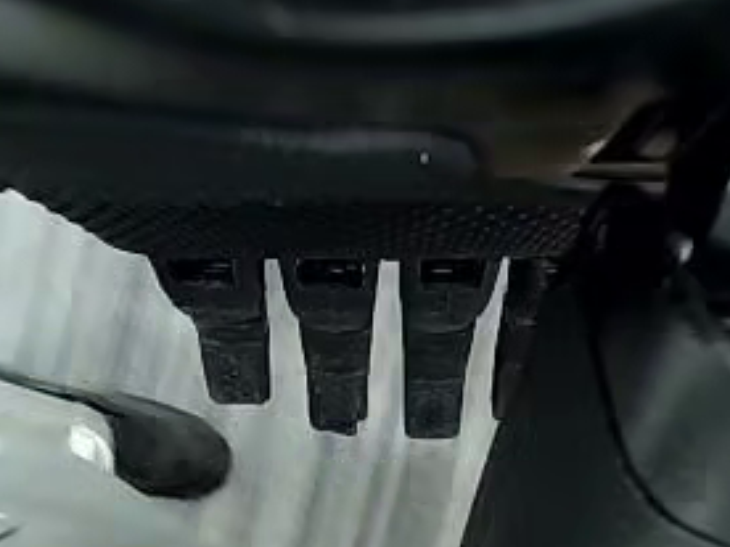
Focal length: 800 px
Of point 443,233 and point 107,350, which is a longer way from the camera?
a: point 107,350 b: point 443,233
a
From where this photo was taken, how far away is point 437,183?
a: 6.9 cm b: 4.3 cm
a
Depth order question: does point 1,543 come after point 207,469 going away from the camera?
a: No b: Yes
a
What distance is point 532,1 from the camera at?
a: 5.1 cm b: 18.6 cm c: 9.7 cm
a
